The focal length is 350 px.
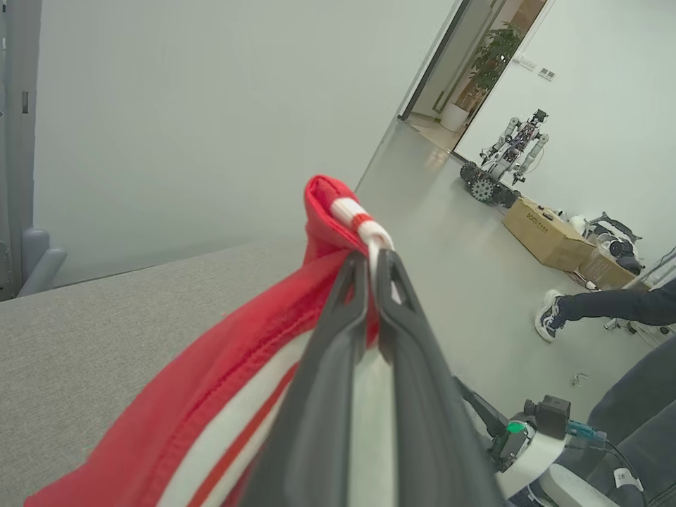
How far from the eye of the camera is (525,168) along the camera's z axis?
11.377 feet

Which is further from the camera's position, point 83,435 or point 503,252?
point 503,252

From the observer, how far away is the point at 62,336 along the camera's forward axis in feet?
1.319

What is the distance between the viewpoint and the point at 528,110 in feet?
11.469

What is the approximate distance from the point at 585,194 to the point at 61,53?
4321mm

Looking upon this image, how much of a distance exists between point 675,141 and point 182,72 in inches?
167.14

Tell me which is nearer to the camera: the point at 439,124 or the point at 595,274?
the point at 595,274

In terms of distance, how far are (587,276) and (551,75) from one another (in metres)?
2.078

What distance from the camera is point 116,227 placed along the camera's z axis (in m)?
0.772

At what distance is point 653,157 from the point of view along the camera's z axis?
3062 millimetres

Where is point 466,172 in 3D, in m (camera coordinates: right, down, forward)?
(1.388, -0.871, 3.553)

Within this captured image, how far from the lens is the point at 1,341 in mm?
372

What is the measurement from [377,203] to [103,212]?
1.892 m

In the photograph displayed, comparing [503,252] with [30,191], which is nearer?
[30,191]

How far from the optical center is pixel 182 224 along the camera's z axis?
0.890m

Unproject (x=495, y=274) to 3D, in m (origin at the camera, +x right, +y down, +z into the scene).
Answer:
(1.097, 0.147, 2.306)

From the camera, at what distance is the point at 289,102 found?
840 millimetres

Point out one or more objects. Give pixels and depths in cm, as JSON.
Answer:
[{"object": "cardboard box", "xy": [541, 232], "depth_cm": 277.8}]
